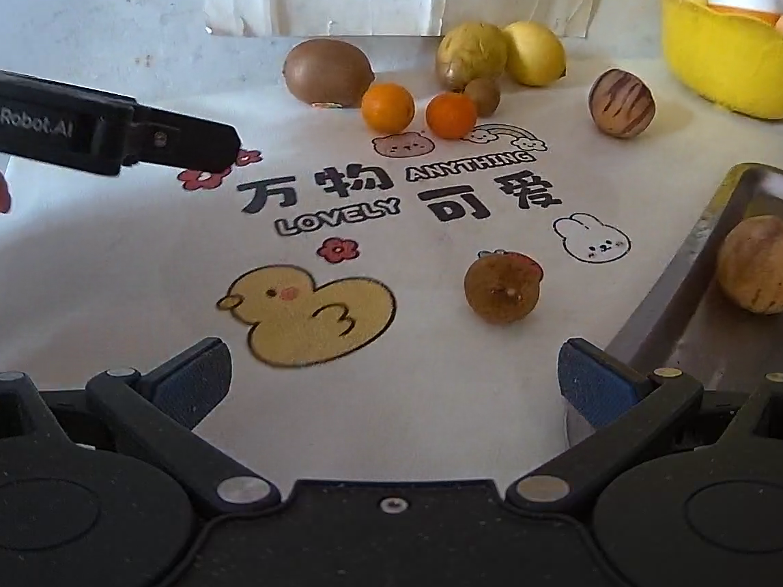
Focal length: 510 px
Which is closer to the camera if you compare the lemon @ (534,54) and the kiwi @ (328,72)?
the kiwi
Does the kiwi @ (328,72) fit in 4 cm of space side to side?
no
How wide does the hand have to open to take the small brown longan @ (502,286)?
3.0 cm
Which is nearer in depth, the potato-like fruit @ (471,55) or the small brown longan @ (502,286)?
the small brown longan
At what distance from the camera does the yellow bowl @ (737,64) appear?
35.7 cm
